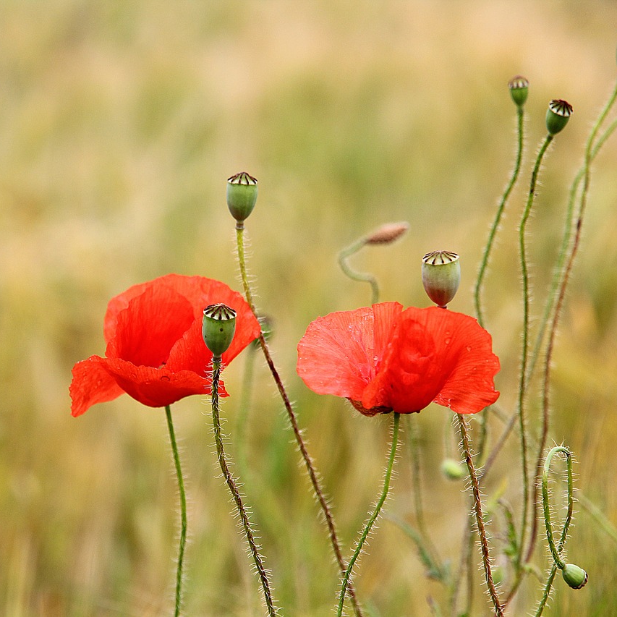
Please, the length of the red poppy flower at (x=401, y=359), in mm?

around 60 millimeters

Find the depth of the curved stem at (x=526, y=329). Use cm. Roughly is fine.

around 42 centimeters

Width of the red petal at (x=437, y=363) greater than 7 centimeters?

no

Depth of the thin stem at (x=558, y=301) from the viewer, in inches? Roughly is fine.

around 18 inches

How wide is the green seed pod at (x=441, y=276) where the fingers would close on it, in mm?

around 11 millimeters

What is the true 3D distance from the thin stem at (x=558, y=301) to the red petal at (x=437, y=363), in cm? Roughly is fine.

around 11 centimeters

